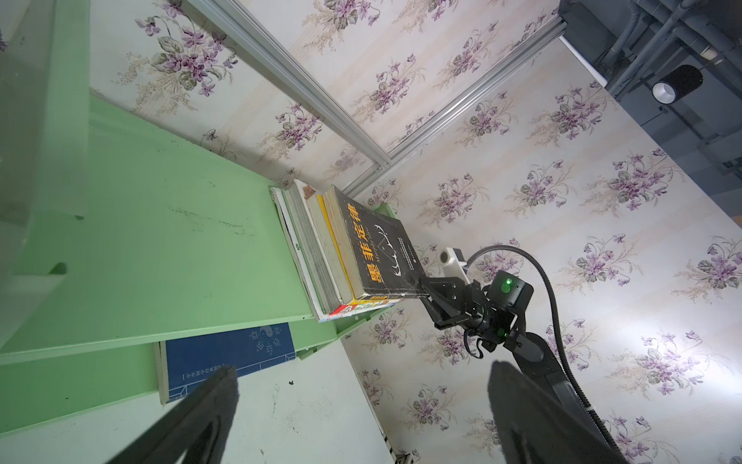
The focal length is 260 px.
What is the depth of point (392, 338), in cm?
82.6
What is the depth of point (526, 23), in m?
0.648
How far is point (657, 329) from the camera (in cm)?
59.1
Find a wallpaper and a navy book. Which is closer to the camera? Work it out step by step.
Wallpaper: pixel (545, 174), depth ≈ 69.6 cm
Navy book: pixel (256, 348), depth ≈ 36.7 cm
Depths: 36.7 < 69.6
Answer: navy book
